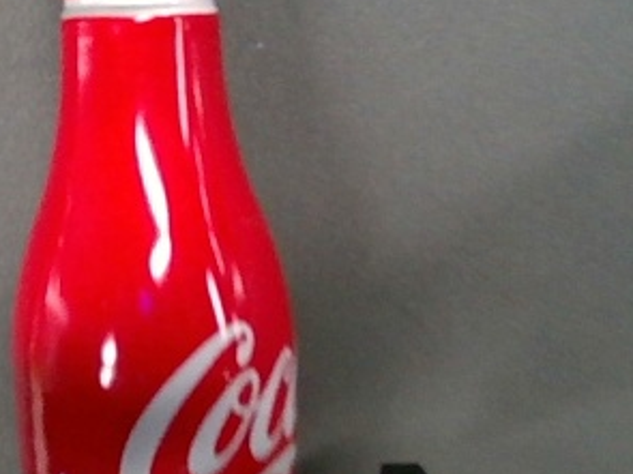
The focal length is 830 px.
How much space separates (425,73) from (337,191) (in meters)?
0.030

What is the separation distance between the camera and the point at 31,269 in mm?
133

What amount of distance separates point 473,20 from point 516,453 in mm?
95

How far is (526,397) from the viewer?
19.1 centimetres

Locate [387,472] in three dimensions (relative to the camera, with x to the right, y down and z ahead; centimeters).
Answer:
(1.1, 3.9, 14.1)

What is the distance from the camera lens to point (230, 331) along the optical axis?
13.0cm

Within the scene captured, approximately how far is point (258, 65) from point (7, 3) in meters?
0.053

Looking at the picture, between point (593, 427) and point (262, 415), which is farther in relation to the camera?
point (593, 427)

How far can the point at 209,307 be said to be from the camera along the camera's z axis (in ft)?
0.421

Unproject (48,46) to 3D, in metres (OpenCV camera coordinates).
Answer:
(-0.055, -0.039, 0.162)

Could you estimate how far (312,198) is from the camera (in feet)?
0.575

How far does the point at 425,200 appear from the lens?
178 mm

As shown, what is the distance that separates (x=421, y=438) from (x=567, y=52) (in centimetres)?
8.8

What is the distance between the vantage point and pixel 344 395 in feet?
0.611

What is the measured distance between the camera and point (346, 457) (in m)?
0.189

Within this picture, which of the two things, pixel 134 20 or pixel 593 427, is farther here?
pixel 593 427

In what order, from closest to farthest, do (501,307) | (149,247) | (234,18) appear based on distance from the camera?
(149,247) < (234,18) < (501,307)
